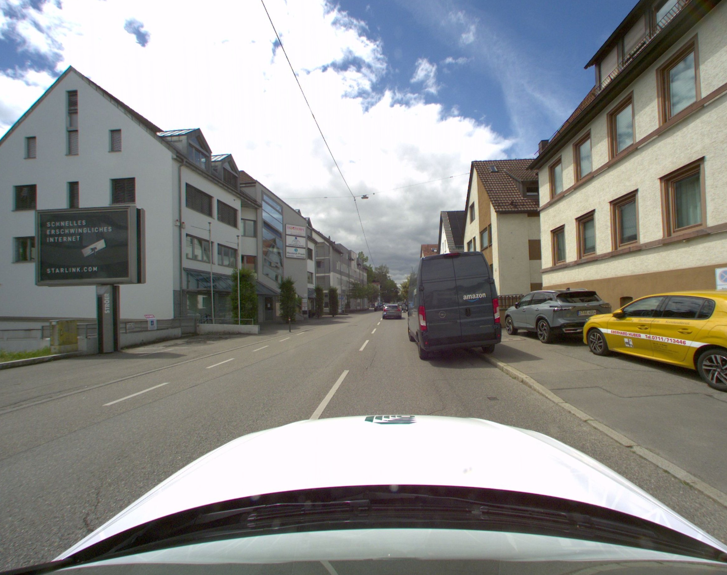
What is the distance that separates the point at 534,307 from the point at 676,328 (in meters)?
4.67

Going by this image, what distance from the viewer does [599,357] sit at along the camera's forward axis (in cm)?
639

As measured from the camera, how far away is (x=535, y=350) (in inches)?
309

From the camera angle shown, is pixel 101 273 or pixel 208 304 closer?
pixel 101 273

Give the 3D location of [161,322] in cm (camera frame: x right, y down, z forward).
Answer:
(-973, 170, 1560)

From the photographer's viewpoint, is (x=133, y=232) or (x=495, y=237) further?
(x=495, y=237)

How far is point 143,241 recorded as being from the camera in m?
12.4

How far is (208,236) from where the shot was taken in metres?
22.2

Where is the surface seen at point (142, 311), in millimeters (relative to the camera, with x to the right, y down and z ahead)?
(-13017, 1430, 19160)

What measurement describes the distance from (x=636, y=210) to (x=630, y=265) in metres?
1.55

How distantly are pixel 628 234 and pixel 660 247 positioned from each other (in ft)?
4.46

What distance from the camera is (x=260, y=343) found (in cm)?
1386

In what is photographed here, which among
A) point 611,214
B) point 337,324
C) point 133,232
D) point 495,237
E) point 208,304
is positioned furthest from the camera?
point 337,324

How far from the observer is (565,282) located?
1187cm

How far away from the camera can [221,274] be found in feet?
77.1

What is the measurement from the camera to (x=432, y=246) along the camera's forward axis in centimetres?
6665

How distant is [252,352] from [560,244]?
1340 cm

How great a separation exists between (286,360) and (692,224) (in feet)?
36.1

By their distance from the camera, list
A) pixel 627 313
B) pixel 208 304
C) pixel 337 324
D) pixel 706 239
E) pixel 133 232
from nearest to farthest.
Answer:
pixel 627 313
pixel 706 239
pixel 133 232
pixel 208 304
pixel 337 324

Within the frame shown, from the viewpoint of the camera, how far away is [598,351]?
21.8 ft

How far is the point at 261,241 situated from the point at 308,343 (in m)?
18.2

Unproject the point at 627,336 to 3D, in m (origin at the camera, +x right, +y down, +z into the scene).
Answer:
(5.31, 0.97, 5.70)

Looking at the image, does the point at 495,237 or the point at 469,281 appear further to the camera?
the point at 495,237
